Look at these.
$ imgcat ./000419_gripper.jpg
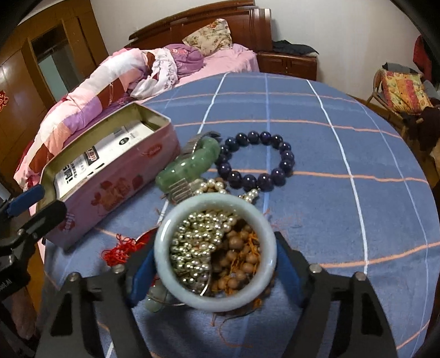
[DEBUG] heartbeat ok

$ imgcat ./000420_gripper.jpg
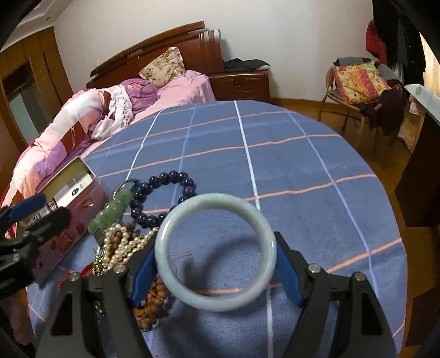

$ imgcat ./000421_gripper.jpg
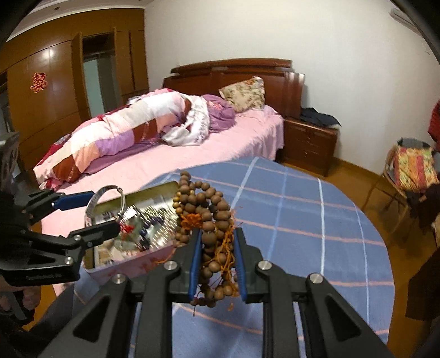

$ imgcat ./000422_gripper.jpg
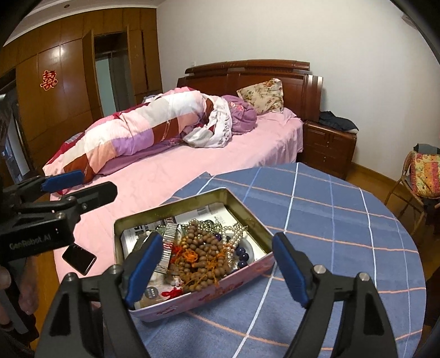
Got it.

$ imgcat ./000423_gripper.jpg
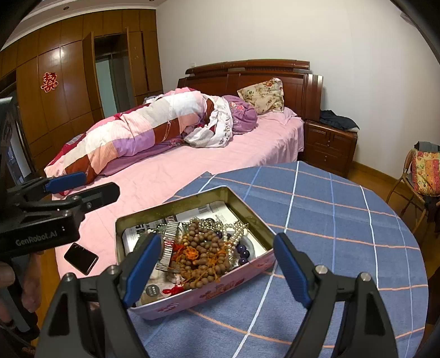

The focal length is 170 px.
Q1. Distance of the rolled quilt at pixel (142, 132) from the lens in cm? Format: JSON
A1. {"value_cm": 81}

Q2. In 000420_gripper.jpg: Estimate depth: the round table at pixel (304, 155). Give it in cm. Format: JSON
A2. {"value_cm": 20}

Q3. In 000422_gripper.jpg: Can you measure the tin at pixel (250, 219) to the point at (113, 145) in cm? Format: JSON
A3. {"value_cm": 79}

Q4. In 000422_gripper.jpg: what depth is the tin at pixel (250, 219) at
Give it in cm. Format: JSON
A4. {"value_cm": 25}

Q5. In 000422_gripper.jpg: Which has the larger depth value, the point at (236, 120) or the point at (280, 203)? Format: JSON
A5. {"value": "point at (236, 120)"}

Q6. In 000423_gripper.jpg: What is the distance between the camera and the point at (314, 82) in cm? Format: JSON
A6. {"value_cm": 129}

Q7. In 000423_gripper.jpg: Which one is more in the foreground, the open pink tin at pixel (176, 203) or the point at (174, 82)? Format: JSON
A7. {"value": "open pink tin at pixel (176, 203)"}

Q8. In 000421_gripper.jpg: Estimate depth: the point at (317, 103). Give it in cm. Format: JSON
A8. {"value_cm": 151}

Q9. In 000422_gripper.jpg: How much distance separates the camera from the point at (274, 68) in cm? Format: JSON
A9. {"value_cm": 151}

